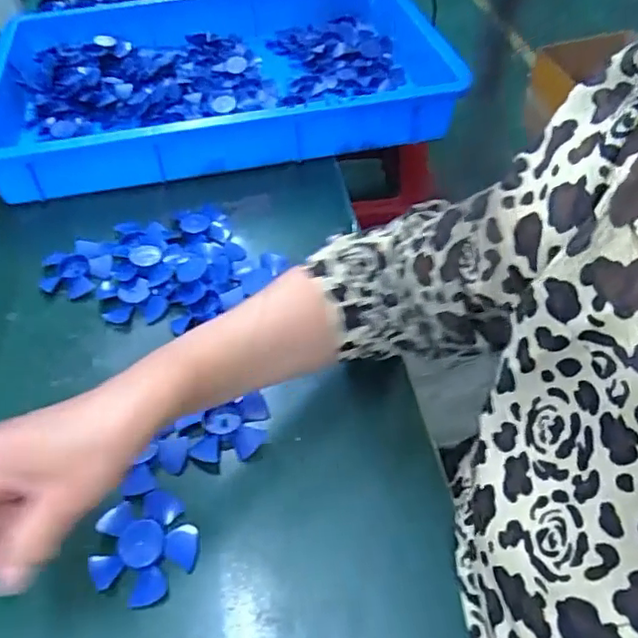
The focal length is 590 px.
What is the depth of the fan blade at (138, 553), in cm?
40.6
